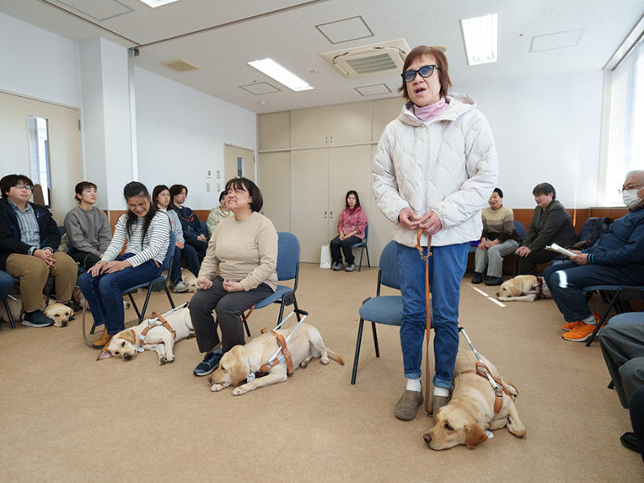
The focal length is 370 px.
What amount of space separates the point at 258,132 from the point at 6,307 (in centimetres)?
535

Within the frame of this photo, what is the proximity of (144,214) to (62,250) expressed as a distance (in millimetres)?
1655

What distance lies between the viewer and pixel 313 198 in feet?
23.8

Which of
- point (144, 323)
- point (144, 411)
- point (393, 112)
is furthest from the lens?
point (393, 112)

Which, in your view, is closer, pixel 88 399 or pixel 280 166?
pixel 88 399

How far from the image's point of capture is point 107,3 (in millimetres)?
3445

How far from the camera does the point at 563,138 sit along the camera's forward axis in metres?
5.55

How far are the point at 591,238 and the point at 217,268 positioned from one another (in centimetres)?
400

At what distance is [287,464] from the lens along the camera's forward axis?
1.53 m

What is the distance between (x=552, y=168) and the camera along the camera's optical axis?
18.4 ft

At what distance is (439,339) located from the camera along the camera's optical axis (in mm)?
1828

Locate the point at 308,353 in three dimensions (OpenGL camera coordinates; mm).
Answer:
(-93, -735, -2452)

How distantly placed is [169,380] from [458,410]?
1669 millimetres

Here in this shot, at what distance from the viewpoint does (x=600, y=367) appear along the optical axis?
2487 millimetres

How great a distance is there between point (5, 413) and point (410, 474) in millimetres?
2027

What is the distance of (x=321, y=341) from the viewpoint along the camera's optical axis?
254cm

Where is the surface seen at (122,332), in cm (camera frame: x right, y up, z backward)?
(-143, -65, -263)

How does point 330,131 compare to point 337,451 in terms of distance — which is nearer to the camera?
point 337,451

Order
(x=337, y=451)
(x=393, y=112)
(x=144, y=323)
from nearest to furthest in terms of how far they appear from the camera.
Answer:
(x=337, y=451) → (x=144, y=323) → (x=393, y=112)

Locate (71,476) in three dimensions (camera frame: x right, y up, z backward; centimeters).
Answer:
(-99, -93, -144)

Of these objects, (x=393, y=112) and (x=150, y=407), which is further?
(x=393, y=112)

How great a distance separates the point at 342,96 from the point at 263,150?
2.03 metres

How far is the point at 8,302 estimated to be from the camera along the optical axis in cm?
327
